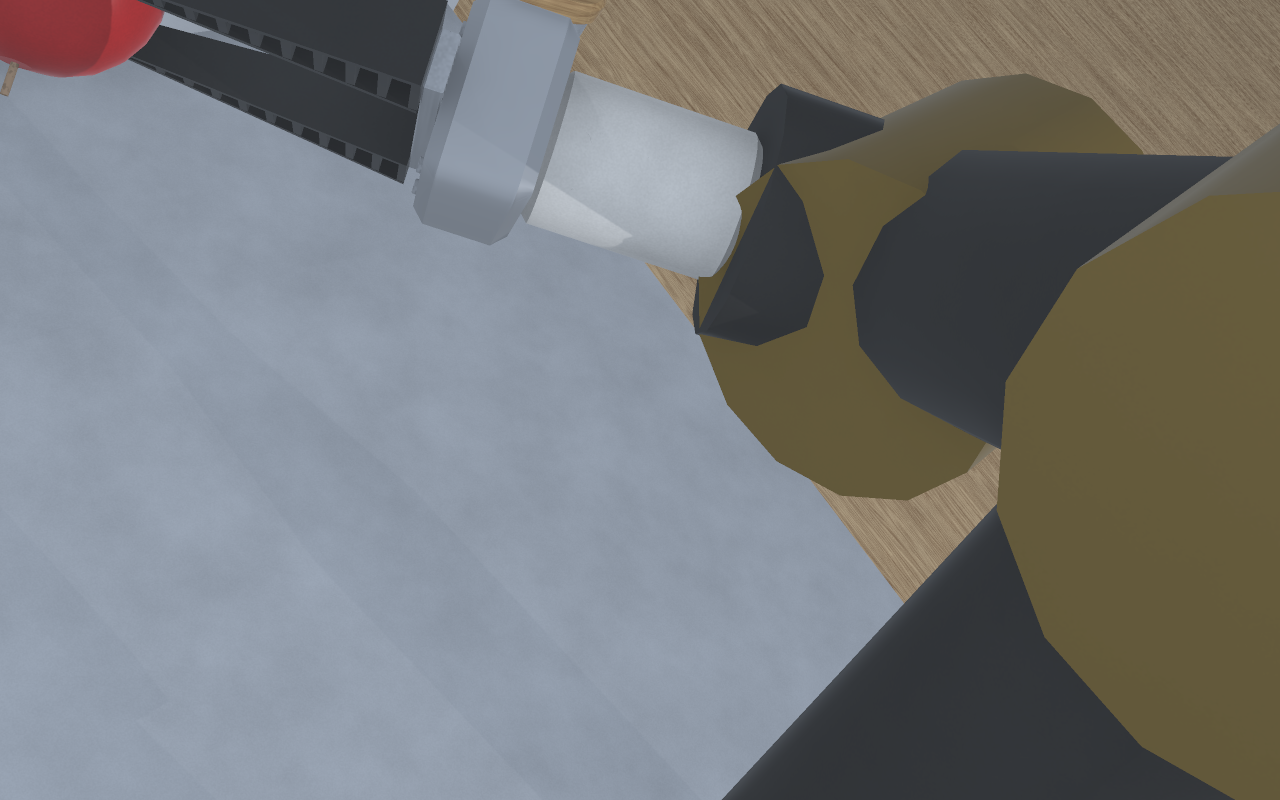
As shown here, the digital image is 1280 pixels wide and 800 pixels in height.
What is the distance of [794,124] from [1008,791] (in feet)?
0.770

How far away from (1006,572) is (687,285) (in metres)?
1.978

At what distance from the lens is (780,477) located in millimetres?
923

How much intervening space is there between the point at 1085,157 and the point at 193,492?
0.463 meters

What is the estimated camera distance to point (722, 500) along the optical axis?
0.890 metres

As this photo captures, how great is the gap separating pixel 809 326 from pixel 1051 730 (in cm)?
20.7

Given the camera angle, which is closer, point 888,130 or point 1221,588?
point 1221,588

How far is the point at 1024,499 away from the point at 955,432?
20.6cm

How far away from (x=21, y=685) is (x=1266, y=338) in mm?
535

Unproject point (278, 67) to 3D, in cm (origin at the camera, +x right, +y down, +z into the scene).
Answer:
(-12.0, -11.0, 54.0)

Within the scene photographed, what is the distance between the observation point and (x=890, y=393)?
49.2cm

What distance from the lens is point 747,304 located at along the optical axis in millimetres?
498

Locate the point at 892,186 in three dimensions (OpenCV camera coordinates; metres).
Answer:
(0.072, -0.061, 0.465)

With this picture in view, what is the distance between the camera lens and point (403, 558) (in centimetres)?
76.5

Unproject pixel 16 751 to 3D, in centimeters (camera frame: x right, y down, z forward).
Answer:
(-23.9, 13.5, 62.5)

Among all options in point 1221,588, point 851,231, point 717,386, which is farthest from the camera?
point 717,386

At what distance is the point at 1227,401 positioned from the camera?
250mm

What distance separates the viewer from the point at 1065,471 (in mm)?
272

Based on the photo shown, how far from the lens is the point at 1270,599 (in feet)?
0.844

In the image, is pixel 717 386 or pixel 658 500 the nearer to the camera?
pixel 658 500

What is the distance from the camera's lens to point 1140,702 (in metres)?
0.279

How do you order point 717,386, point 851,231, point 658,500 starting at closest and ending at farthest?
point 851,231, point 658,500, point 717,386

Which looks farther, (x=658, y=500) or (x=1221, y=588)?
(x=658, y=500)
